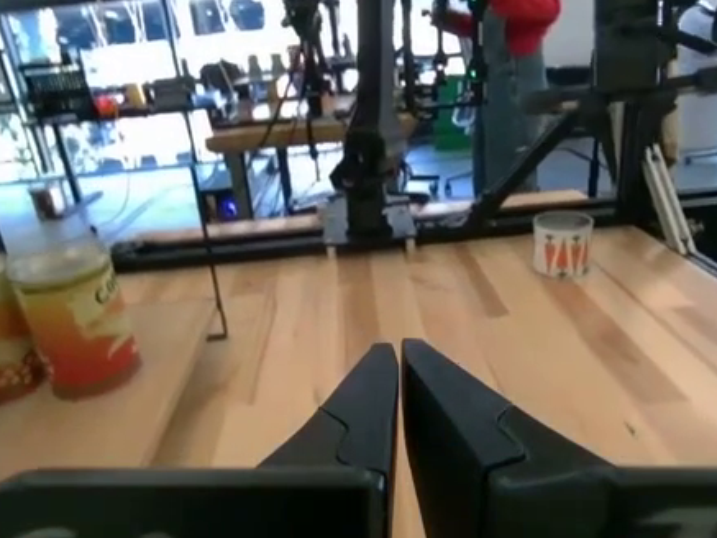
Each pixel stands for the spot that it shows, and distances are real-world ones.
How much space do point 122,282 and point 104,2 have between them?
3303 mm

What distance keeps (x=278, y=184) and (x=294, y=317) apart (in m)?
2.518

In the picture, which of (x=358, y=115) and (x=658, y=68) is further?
(x=358, y=115)

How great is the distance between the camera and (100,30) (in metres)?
3.292

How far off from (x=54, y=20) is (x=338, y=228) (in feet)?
11.416

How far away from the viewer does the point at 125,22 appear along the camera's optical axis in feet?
10.827

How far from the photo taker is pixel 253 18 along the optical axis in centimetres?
338.2

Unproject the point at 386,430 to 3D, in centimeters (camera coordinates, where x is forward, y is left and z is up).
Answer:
(6.8, -0.3, -2.1)

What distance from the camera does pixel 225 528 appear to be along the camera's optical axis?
1.41 inches

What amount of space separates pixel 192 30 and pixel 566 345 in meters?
3.542

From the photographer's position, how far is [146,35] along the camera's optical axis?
10.975 feet

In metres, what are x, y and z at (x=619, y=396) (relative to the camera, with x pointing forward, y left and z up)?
(0.401, -0.195, -0.095)

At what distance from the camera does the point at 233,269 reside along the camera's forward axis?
69.5cm

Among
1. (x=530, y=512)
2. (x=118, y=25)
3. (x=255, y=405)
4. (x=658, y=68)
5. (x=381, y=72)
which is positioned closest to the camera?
(x=530, y=512)

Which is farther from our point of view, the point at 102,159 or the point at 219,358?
the point at 102,159

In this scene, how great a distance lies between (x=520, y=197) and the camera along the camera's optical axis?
0.834 meters

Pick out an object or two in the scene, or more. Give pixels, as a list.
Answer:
- person (512, 36)

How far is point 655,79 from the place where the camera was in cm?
48.7
